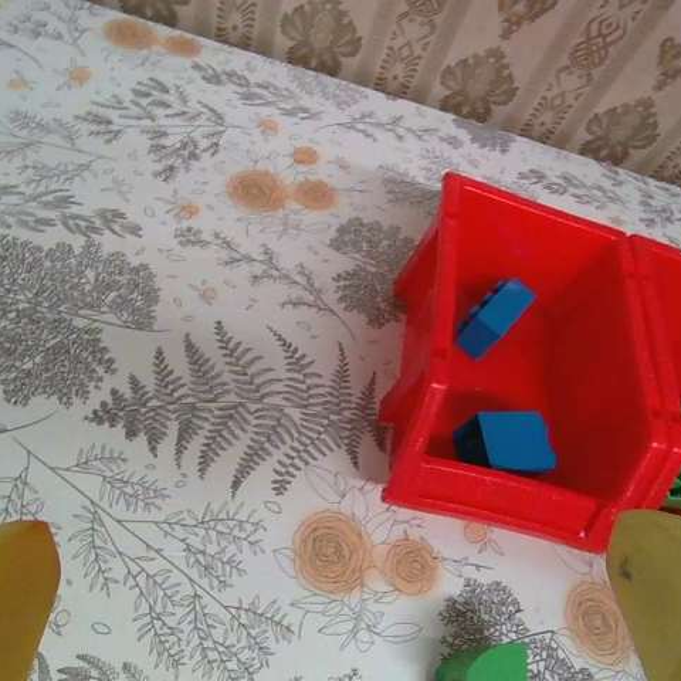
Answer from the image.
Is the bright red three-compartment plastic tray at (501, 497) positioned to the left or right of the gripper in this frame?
The bright red three-compartment plastic tray at (501, 497)? right.
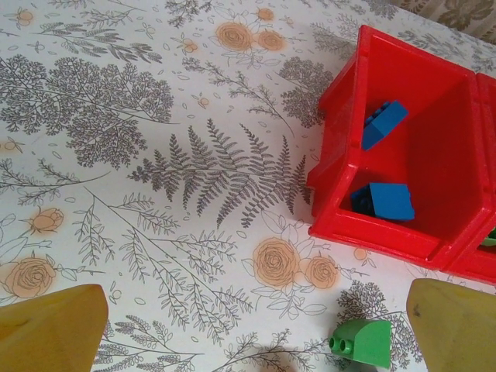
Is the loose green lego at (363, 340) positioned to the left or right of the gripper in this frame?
The loose green lego at (363, 340)? right.
